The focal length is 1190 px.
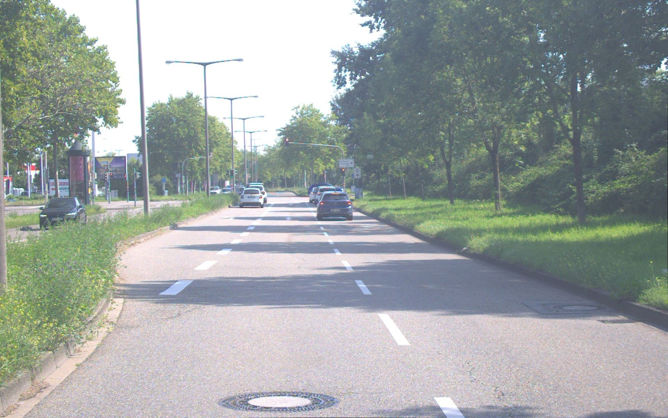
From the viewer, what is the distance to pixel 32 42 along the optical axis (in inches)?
1758

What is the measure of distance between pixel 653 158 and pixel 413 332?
30.6 meters

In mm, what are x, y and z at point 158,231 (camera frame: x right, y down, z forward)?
(-5701, 888, 39285)

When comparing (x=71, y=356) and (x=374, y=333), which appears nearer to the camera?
(x=71, y=356)

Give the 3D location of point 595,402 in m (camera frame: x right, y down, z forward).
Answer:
(1.90, 1.42, 8.59)

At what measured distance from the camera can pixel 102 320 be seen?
12.9 m

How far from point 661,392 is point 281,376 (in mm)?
3001

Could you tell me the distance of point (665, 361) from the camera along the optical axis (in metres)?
10.7

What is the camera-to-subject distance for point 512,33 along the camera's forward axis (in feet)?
110

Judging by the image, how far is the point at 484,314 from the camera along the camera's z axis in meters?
14.7

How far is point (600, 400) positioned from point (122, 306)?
26.0 ft

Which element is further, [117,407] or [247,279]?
[247,279]

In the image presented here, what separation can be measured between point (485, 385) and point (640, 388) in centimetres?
120

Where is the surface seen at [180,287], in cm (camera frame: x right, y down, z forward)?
(-237, 129, 1872)

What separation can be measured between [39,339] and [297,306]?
6.81 m

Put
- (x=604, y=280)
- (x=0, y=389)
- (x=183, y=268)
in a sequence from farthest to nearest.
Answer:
1. (x=183, y=268)
2. (x=604, y=280)
3. (x=0, y=389)

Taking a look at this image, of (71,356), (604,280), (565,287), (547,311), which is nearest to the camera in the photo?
(71,356)

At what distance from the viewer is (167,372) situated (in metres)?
9.82

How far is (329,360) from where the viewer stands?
10.7 metres

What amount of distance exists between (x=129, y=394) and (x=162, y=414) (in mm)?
780

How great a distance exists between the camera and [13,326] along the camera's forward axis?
30.1 ft

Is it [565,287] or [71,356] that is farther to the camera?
[565,287]

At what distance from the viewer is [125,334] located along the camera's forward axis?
12.4 meters
